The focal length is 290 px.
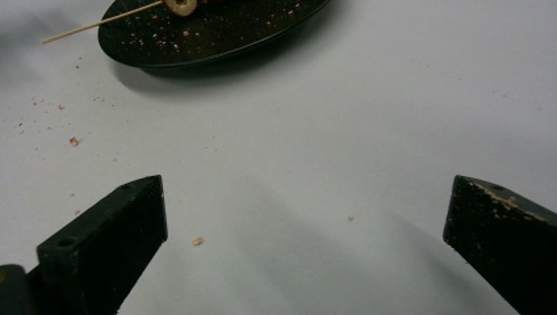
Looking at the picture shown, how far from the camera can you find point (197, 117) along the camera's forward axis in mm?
180

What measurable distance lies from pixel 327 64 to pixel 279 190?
0.096m

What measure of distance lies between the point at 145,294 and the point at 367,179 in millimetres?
109

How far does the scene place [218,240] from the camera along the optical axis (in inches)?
5.04

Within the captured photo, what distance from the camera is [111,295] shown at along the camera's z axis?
0.206 feet

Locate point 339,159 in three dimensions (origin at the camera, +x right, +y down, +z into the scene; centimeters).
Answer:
(3.0, 0.1, 14.1)

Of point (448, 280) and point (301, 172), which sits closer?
point (448, 280)

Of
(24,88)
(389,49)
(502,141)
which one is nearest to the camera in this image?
(502,141)

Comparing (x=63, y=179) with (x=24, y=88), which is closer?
(x=63, y=179)

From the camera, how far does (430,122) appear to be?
143mm

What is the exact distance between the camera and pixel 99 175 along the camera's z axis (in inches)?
6.58

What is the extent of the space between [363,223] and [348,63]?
0.109 metres

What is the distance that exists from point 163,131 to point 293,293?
0.125m

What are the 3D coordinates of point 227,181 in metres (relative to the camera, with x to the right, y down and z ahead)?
(-0.026, 0.013, 0.146)

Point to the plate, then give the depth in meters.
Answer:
(263, 30), 0.193 meters

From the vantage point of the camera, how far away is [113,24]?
24.4 cm

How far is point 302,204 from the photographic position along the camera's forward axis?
0.131 metres

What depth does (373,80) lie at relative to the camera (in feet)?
0.552
